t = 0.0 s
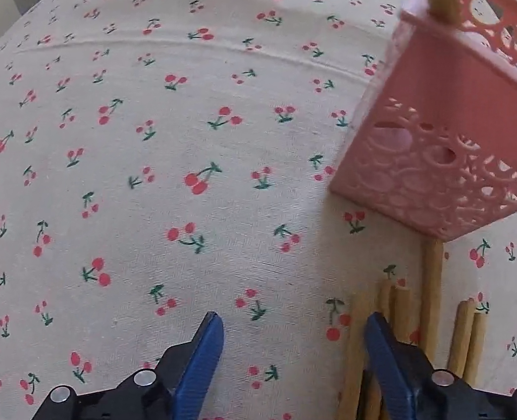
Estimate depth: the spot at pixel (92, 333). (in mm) 116 mm
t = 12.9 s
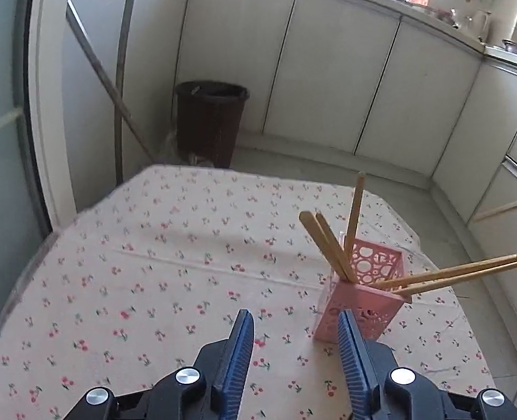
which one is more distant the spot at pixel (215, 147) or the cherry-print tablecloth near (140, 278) the spot at pixel (215, 147)
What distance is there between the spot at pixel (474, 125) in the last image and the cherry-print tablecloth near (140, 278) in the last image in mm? 1260 mm
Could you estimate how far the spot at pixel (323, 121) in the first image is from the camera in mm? 156 mm
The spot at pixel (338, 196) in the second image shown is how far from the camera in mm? 570 mm
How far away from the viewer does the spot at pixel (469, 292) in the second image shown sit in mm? 792 mm
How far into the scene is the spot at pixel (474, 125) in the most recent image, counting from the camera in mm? 975 mm
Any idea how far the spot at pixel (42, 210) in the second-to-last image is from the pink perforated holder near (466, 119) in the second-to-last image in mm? 186 mm
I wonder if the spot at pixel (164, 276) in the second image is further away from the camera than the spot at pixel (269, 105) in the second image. no
